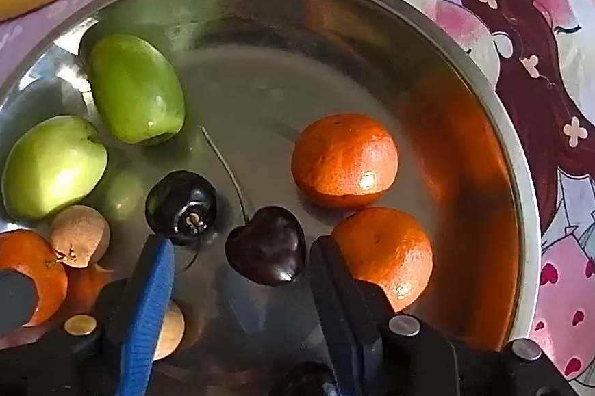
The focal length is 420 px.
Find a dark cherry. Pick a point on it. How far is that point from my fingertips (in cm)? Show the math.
Where the fingertips would meet: at (241, 251), depth ≈ 12.9 cm
Dark cherry: at (265, 250), depth ≈ 13.5 cm
Ahead = object depth − fingertip depth = 13.5 − 12.9 = 0.6 cm
Right of the fingertips ≈ 0.8 cm
Down from the fingertips ≈ 0.1 cm
Straight-line distance = √(ahead² + right² + down²) = √(0.6² + 0.8² + 0.1²) = 1.0 cm
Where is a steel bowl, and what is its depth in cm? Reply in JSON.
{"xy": [272, 46], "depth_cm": 18.8}
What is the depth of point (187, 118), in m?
0.19
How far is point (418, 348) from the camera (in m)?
0.07
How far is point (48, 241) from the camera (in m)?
0.17
